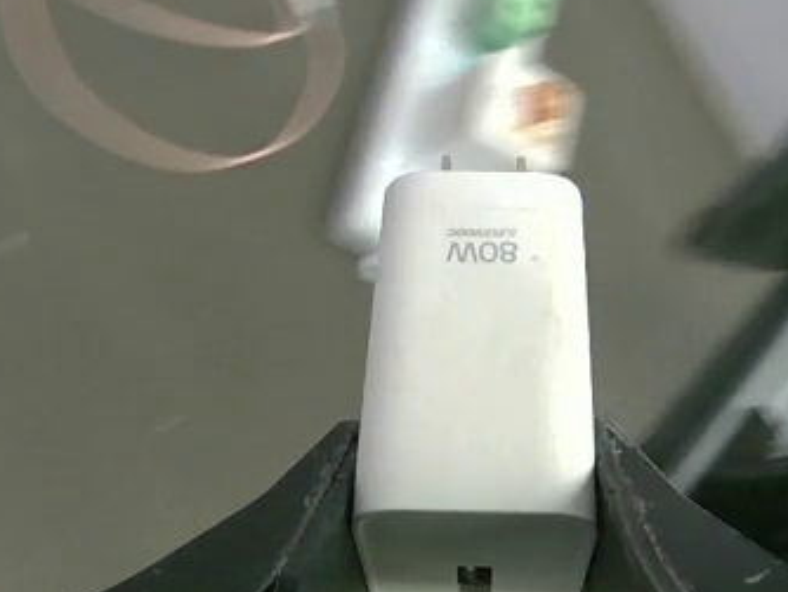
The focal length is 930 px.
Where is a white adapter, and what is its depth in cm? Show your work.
Position in the image: (475, 439)
Edges: (364, 404), (591, 404)
Size in the image = 591 - 364 = 227 px
Real size ~ 3.0 cm
Depth = focal length * real size / size in the image = 930 * 3.0 / 227 = 12.3 cm
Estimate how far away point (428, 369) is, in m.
0.12
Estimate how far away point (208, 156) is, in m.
0.47
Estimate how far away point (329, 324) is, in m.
0.49
